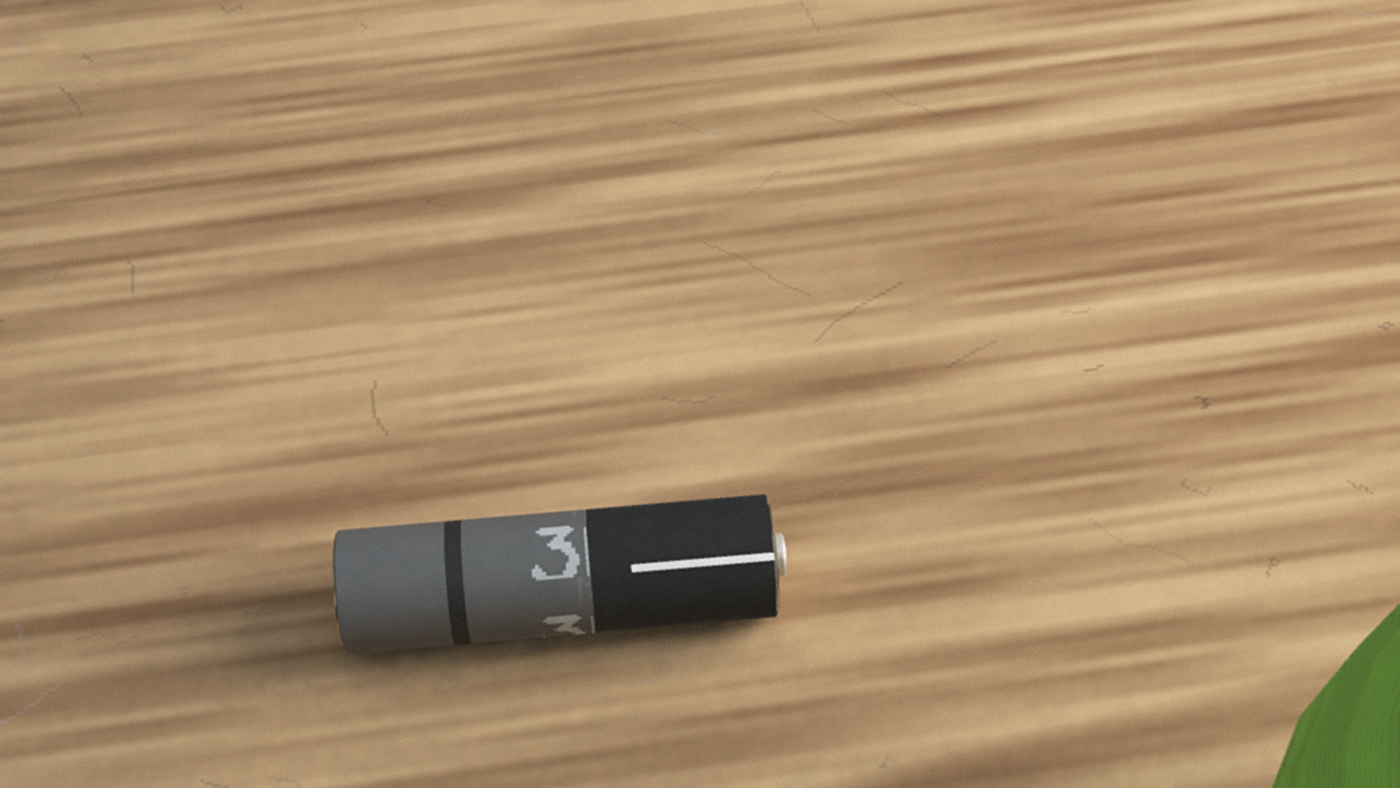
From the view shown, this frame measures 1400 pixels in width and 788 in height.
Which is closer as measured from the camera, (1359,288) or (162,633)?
(162,633)

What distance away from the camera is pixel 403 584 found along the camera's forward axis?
10.71 inches

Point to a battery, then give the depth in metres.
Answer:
[556, 573], 0.273 metres

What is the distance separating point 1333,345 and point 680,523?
9.2 cm

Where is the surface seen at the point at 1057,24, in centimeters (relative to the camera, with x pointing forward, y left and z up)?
(34.9, -5.1, 5.3)

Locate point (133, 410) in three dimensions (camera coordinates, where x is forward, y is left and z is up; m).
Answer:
(0.306, 0.071, -0.002)

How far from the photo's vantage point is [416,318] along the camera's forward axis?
315 millimetres

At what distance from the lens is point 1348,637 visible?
281 millimetres

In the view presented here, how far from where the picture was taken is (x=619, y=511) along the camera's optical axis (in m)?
0.278

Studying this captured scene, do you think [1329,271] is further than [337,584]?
Yes

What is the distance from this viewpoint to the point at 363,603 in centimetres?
27.2

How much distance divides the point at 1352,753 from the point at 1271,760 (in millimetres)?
65

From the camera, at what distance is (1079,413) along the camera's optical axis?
303 millimetres

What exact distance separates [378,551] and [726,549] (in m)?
0.039

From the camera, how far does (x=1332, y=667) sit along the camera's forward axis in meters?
0.278

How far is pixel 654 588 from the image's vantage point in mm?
273

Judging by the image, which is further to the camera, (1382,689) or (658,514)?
(658,514)

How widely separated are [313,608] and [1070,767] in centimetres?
9.0
